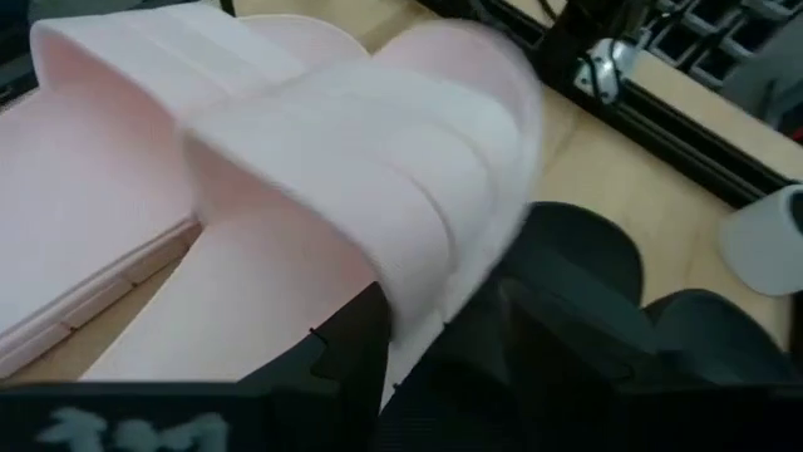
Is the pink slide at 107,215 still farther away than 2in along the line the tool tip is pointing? Yes
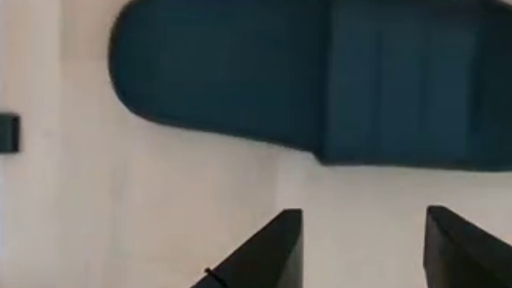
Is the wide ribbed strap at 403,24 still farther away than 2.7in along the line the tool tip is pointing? Yes
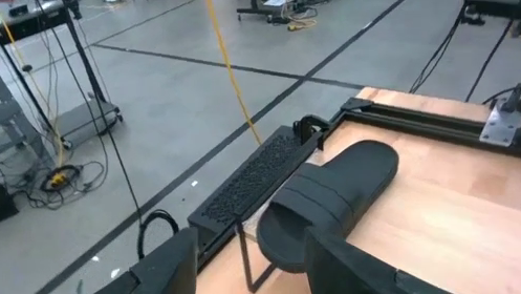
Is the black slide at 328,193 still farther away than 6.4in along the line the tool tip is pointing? Yes
